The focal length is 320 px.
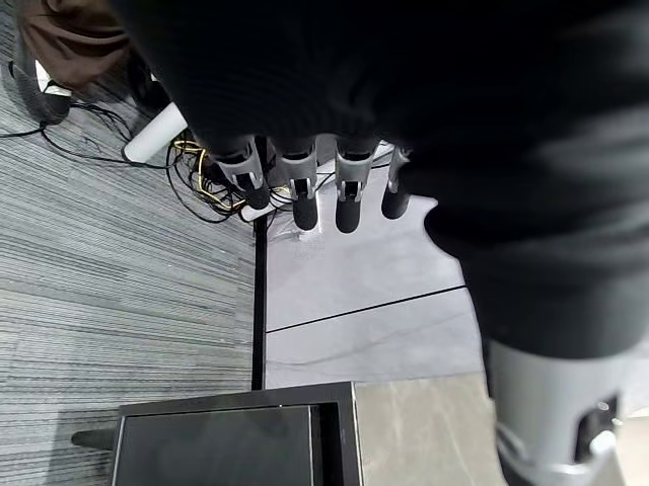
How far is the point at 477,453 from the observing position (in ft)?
0.727

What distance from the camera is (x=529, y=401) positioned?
79mm

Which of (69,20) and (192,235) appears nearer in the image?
(69,20)

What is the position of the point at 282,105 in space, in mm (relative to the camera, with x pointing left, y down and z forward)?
(11, -35, 70)

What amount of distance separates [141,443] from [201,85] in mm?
495

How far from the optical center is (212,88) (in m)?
0.069

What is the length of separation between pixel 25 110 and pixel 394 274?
83.9 cm

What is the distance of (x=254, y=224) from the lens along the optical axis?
1.100 m

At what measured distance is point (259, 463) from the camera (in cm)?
31.2

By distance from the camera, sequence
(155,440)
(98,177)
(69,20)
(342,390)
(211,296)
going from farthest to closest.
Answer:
(211,296) > (98,177) > (69,20) > (155,440) > (342,390)

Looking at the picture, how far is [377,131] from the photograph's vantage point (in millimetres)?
68

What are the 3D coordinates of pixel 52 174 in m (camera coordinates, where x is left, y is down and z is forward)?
(0.560, -0.177, 0.634)

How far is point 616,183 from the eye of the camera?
4.7 cm

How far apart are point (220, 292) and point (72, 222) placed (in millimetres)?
382

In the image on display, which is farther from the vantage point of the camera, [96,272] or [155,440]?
[96,272]

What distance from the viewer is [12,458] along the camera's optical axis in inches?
19.10

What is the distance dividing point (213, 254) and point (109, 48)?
1.689ft

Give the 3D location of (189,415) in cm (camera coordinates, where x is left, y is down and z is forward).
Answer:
(17.2, 18.5, 38.4)

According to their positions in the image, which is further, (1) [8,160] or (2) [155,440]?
(1) [8,160]

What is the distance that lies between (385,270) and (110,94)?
2.641ft

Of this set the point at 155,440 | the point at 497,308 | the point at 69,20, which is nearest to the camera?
the point at 497,308

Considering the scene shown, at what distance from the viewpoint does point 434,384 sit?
25.0 centimetres

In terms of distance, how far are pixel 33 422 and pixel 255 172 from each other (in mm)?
669
